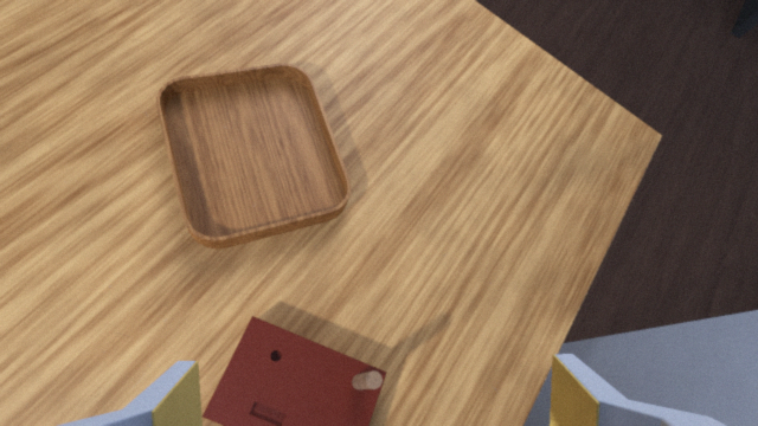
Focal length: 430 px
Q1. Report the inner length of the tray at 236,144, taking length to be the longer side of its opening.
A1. Around 16.5 centimetres

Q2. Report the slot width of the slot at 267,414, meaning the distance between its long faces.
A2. Around 0.9 centimetres

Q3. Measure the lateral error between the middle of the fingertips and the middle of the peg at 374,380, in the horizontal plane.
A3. Around 3.8 centimetres

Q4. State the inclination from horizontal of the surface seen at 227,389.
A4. Around 0°

